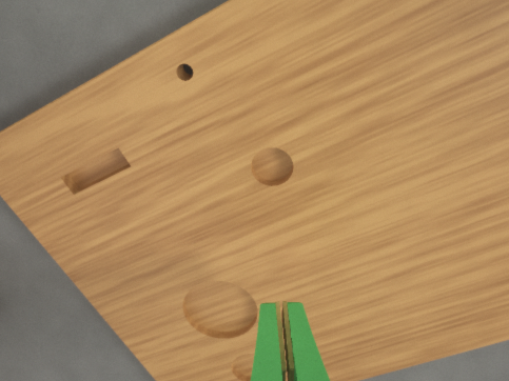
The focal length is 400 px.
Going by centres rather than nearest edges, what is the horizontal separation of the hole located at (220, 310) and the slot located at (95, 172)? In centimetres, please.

about 8.1 centimeters

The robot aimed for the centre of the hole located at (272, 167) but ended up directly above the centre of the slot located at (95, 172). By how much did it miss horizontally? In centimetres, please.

about 6.8 centimeters

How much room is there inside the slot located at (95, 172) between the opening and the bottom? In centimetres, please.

about 0.6 centimeters

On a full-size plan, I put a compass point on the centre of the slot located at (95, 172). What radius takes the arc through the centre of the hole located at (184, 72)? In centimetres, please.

about 5.4 centimeters

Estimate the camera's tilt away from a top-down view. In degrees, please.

about 28°

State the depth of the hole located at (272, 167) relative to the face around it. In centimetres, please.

about 0.5 centimeters

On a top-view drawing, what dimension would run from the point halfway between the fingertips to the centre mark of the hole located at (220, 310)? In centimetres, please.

about 4.0 centimeters

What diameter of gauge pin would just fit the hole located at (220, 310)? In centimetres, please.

about 3.3 centimeters

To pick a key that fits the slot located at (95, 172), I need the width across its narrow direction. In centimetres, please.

about 0.8 centimeters

